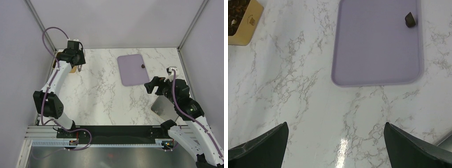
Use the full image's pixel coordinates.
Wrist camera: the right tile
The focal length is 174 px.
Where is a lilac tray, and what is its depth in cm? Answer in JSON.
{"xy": [373, 50], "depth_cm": 45.2}
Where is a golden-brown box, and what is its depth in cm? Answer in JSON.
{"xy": [235, 25], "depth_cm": 64.0}
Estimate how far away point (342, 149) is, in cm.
41.2
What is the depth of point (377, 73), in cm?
43.1
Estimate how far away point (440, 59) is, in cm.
38.7
